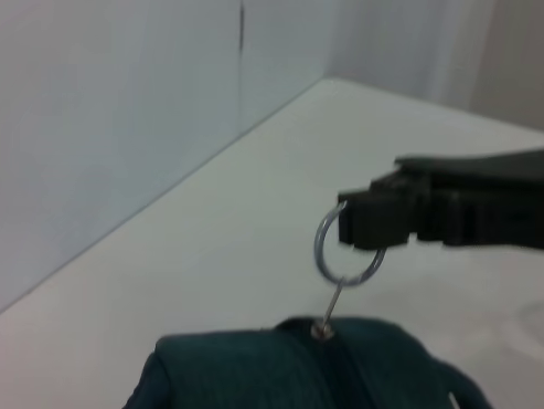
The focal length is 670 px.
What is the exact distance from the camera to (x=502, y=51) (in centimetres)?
160.7

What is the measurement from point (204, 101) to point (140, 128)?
0.09 meters

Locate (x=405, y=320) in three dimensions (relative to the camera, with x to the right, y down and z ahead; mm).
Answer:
(102, 88, 523)

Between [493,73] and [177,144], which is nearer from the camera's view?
[177,144]

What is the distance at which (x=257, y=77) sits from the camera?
2.336 ft

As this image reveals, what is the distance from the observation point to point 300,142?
0.73 metres

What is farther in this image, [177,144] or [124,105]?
[177,144]

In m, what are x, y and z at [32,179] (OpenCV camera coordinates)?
(-0.170, -0.018, 0.474)

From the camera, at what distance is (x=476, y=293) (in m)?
0.55

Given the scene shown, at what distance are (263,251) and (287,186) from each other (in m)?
0.10

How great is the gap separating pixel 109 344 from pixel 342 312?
6.98 inches

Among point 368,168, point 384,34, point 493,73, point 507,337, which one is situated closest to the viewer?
point 507,337

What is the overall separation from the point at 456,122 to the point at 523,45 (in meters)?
0.91

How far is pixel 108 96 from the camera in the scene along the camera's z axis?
20.19 inches

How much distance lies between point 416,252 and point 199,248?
0.19 m

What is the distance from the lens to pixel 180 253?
1.858 ft

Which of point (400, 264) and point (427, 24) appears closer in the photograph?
point (400, 264)

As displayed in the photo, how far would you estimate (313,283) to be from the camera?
549 mm

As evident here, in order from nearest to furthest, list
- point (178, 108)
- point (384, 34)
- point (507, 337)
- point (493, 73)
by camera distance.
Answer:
point (507, 337)
point (178, 108)
point (384, 34)
point (493, 73)

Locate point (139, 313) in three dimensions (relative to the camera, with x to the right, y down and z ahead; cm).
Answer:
(-10.0, 8.2, 50.8)

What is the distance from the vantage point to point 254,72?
2.299ft

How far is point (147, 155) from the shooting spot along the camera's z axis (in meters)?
0.59
